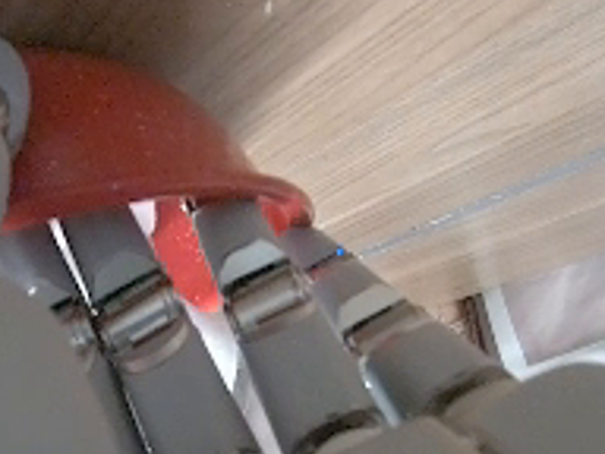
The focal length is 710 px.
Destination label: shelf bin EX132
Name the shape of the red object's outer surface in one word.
Curved

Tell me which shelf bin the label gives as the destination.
The label gives shelf bin EX132 as the destination.

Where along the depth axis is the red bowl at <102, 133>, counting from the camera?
4.8 inches

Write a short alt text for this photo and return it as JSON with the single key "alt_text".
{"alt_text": "Grey robotic fingers against a red bowl, with a wood-grain surface behind"}

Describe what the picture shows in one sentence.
A close-up view shows a robotic hand's grey jointed fingers at a red, curved, bowl-like object, with a light wood-grain surface in the background.

